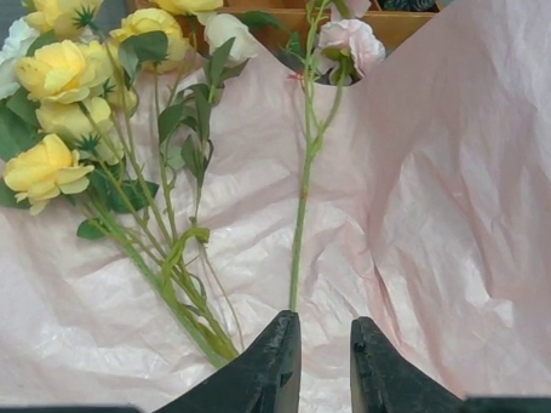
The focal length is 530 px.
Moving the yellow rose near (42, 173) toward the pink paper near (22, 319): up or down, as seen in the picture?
Down

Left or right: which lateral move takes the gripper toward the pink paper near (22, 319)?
Left

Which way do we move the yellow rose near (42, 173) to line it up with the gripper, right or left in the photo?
Right

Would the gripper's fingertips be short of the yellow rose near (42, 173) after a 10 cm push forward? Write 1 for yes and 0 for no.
1

